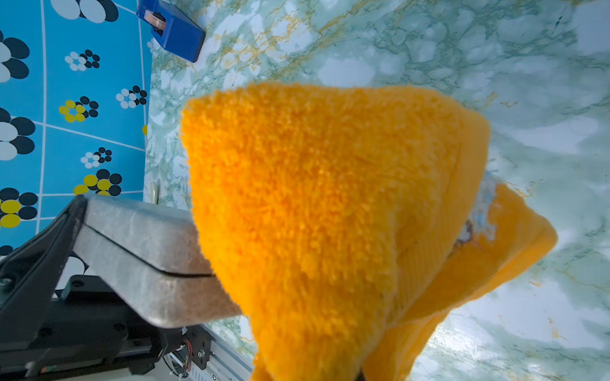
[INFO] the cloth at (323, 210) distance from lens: 5.6 centimetres
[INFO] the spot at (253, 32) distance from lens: 44.4 centimetres
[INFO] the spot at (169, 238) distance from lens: 8.5 centimetres
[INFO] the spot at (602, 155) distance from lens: 21.5 centimetres
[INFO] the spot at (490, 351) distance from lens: 25.5 centimetres
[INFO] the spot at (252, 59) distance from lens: 44.4 centimetres
